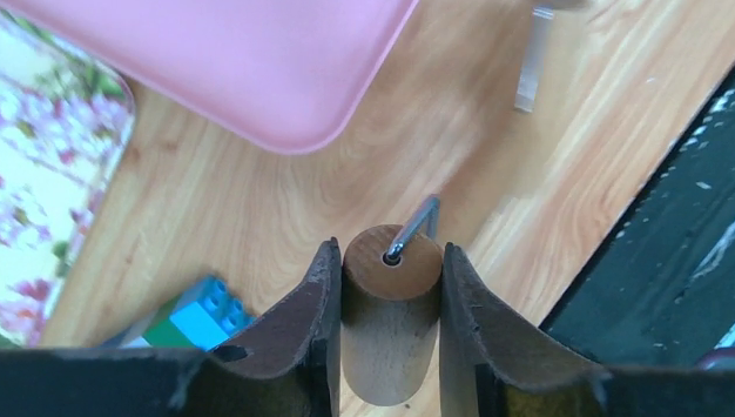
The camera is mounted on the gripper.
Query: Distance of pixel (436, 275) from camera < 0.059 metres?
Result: No.
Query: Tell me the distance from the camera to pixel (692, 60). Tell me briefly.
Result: 0.276 metres or so.
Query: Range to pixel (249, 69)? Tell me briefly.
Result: About 0.270 metres.
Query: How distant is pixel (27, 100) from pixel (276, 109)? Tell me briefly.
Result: 0.127 metres
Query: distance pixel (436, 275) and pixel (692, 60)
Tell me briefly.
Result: roughly 0.248 metres
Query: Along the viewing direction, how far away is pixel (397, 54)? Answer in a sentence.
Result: The camera is 0.272 metres from pixel (397, 54).
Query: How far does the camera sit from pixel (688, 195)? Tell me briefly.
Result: 0.305 metres from the camera.
